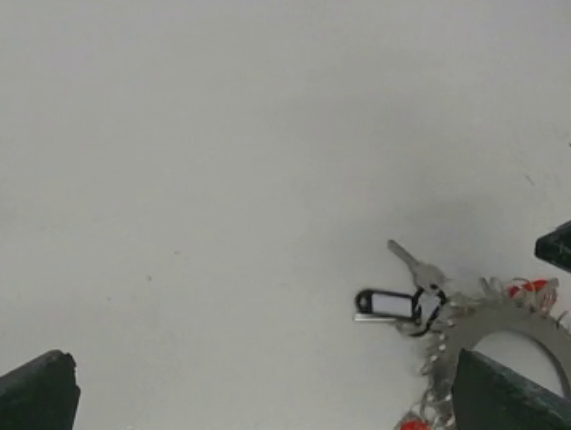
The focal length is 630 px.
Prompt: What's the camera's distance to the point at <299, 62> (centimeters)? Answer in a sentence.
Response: From the lens, the point at <299, 62> is about 54.7 cm away.

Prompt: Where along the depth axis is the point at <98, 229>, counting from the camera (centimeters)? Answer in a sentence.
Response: The estimated depth of the point at <98, 229> from the camera is 41.5 cm.

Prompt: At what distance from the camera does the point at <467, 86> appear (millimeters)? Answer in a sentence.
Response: The point at <467, 86> appears at a camera distance of 599 mm.

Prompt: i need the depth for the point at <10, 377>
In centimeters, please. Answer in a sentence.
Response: The point at <10, 377> sits 11.7 cm from the camera.

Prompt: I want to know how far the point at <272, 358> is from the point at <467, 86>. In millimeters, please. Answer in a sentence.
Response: distance from the point at <272, 358> to the point at <467, 86> is roughly 334 mm

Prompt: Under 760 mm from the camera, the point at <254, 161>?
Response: yes

